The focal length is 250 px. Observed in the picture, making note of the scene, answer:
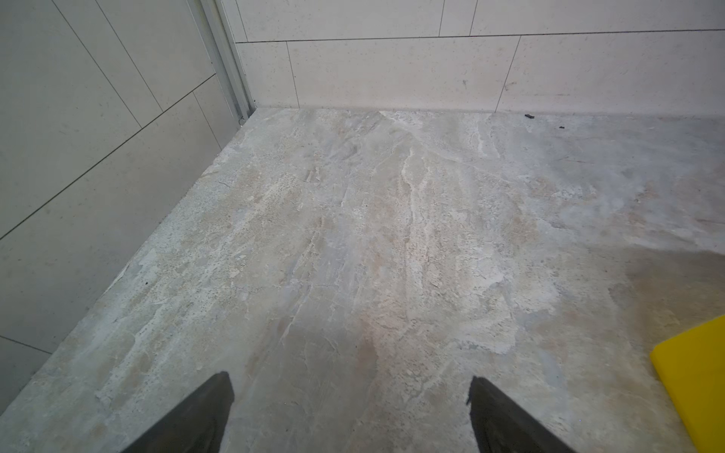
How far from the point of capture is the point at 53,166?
0.21 meters

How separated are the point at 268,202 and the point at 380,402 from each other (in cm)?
19.1

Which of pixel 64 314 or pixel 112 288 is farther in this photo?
pixel 64 314

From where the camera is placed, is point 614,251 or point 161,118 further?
point 161,118

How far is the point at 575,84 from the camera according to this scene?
12.93 inches

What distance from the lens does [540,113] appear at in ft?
1.15

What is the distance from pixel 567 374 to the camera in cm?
14.7

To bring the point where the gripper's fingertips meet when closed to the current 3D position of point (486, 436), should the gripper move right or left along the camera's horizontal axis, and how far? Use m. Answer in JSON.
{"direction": "right", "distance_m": 0.044}

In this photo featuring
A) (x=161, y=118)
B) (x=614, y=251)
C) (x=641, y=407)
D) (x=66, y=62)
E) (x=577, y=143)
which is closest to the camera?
(x=641, y=407)

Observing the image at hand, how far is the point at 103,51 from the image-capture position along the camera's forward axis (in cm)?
24.4

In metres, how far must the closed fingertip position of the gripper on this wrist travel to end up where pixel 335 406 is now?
0.07

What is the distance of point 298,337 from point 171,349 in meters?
0.09

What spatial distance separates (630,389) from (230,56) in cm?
52.4

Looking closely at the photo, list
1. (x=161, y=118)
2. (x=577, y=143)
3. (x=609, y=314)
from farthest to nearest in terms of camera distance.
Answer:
(x=161, y=118) → (x=577, y=143) → (x=609, y=314)

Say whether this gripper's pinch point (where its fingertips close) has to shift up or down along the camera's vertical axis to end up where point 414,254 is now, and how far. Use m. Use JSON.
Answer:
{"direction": "up", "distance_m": 0.035}

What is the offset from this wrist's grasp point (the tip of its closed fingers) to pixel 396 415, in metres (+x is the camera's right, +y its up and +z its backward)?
(0.025, -0.043, -0.047)

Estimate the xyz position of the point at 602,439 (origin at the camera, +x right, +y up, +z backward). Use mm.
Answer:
(127, -98, -129)

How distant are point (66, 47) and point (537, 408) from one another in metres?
0.43

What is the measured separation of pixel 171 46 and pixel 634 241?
50.5 centimetres

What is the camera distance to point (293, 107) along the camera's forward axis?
16.51 inches

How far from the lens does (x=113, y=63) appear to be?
25.2cm

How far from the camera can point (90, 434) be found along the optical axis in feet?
0.48

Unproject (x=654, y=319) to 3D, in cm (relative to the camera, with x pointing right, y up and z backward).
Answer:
(19.4, -5.1, -16.3)

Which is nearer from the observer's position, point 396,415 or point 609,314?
point 396,415

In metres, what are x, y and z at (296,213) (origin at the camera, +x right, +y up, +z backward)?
(-0.055, 0.018, -0.243)

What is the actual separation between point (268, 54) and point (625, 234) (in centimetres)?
45.8

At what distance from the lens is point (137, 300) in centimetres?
19.7
